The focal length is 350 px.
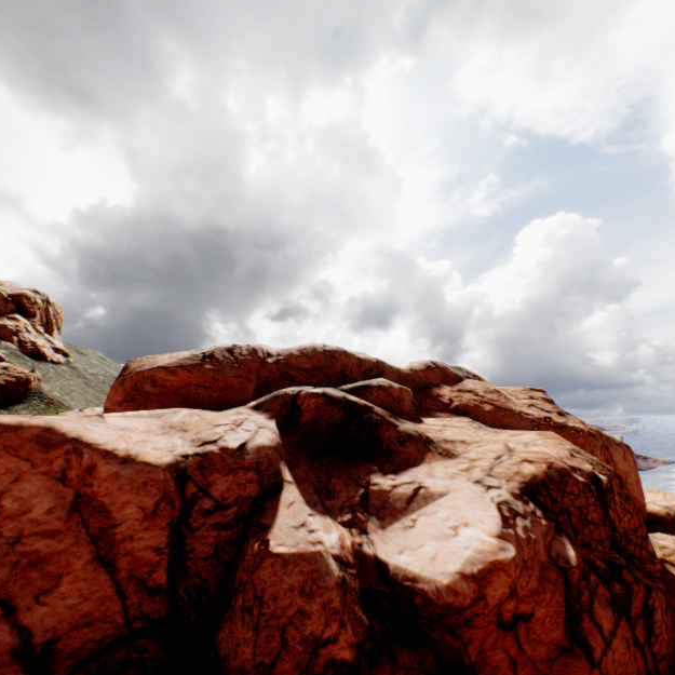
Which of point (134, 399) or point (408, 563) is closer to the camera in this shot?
point (408, 563)

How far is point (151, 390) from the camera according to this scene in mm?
24400

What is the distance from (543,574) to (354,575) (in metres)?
7.14

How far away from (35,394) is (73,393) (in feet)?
26.9

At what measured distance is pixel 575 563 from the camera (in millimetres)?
13141

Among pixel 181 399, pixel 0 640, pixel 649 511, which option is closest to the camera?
pixel 0 640

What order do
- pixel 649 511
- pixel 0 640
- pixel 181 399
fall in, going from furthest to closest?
pixel 649 511 > pixel 181 399 > pixel 0 640

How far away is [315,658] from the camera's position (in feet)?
35.2

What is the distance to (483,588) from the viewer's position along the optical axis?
1115cm

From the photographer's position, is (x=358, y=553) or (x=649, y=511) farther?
(x=649, y=511)

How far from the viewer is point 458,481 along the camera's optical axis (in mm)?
17148

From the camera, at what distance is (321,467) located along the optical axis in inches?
717

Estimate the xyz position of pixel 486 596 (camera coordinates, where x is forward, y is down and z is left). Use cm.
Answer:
(1100, 834, -478)

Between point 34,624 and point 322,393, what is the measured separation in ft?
48.6

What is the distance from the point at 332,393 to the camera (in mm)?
21791

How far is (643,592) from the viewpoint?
1364cm

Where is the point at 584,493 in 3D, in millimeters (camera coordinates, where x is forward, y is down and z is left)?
(15944, 7296, -11507)

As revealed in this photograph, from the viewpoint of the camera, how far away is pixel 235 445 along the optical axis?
662 inches

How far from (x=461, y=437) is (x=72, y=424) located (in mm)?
20840

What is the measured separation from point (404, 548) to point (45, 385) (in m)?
63.3

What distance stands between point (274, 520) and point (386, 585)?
4.90 m

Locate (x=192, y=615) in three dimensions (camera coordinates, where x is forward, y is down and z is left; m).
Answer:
(13.40, 10.81, 5.59)

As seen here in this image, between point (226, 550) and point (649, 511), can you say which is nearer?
point (226, 550)
